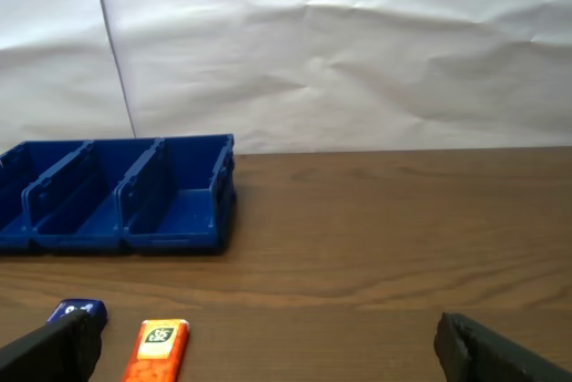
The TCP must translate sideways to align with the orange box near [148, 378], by 89 mm left.
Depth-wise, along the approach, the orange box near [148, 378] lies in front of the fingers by 92 mm.
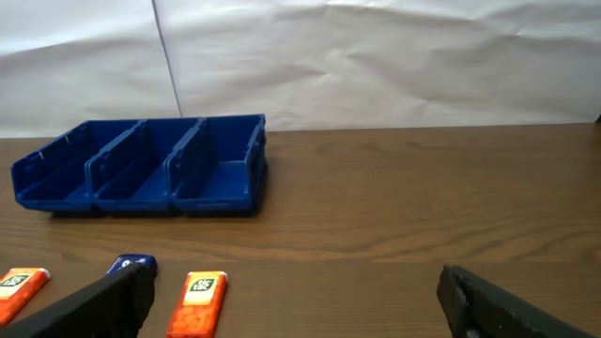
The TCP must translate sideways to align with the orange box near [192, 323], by 91 mm left.
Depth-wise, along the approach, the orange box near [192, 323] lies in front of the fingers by 90 mm.
